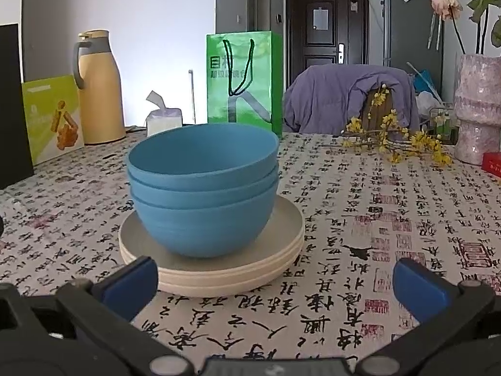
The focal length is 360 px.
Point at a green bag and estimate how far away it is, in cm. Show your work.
Pixel: (244, 71)
Edge pixels: (207, 83), (282, 83)
Span in pixels = 282 - 207 = 75 px
Real span ≈ 20.5 cm
Distance = focal length * real span / span in pixels = 360 * 20.5 / 75 = 98.4 cm
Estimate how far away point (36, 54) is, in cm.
378.1
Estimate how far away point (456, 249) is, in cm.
42.5
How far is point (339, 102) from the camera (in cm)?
153.9
